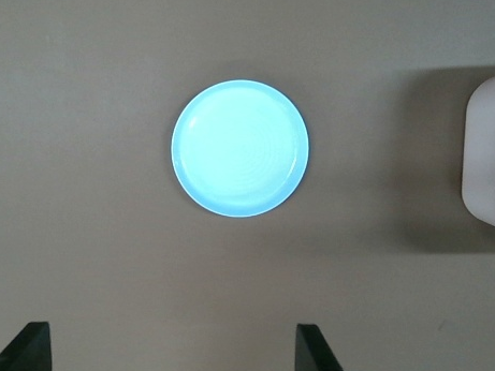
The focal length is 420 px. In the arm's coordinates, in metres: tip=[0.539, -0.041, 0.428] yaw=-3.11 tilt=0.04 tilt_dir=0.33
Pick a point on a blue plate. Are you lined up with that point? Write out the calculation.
Blue plate: pixel (239, 139)
Spot straight below the gripper: (203, 204)
Gap right in the image ~ 0.052 m
Gap up in the image ~ 0.087 m
Image right, in the arm's axes = (cos(yaw), sin(yaw)) = (cos(-3.11), sin(-3.11)) = (-1.000, -0.032)
Image up, in the arm's axes = (-sin(yaw), cos(yaw)) = (0.032, -1.000)
Move = gap right * image right + gap up * image up = 0.052 * (-1.000, -0.032) + 0.087 * (0.032, -1.000) = (-0.049, -0.089) m
Target = tip + move = (0.539, -0.041) + (-0.049, -0.089) = (0.490, -0.130) m
Distance to move = sqrt((-0.049)**2 + (-0.089)**2) = 0.102 m
Lined up (within 0.02 m)? 0.102 >= 0.02, so no
